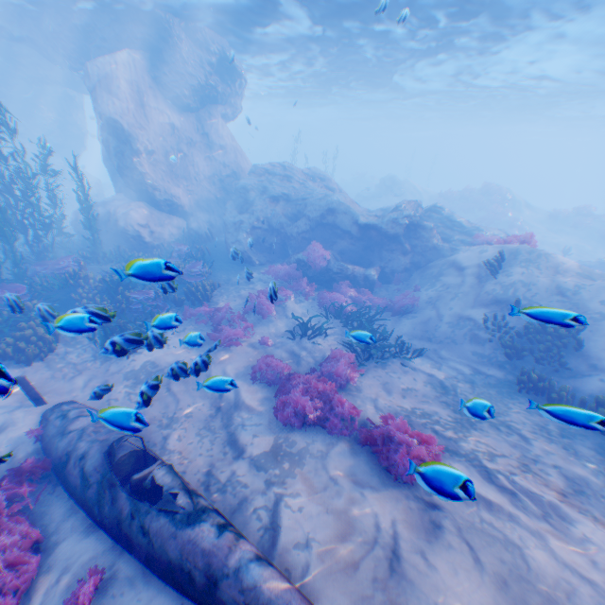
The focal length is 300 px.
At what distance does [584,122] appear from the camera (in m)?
44.1

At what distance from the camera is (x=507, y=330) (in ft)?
33.1

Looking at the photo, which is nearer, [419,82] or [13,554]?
[13,554]

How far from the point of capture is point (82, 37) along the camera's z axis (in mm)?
17578

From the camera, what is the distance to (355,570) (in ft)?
12.9

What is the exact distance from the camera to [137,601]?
13.4ft

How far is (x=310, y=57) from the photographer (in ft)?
73.4

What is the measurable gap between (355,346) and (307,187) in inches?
443

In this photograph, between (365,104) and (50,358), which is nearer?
(50,358)

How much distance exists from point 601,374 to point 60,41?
1155 inches

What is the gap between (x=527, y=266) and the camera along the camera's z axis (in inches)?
440

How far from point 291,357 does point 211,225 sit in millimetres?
12160

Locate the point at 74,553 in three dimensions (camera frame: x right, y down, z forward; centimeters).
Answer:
(-364, 401, 483)

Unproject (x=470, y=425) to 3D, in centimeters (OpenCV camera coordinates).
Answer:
(391, 288, 705)

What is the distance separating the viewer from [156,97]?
1727 cm

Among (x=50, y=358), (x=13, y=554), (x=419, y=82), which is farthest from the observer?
(x=419, y=82)

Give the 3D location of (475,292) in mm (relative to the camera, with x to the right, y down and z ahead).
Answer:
(6738, -386, 11750)

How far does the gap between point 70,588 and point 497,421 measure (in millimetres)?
8648

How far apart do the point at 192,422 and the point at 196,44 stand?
70.5 ft

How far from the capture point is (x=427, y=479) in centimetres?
298

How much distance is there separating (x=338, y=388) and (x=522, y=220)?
29228mm

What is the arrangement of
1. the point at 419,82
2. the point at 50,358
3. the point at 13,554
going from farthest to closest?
the point at 419,82 > the point at 50,358 > the point at 13,554

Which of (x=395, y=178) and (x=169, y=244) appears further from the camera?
(x=395, y=178)
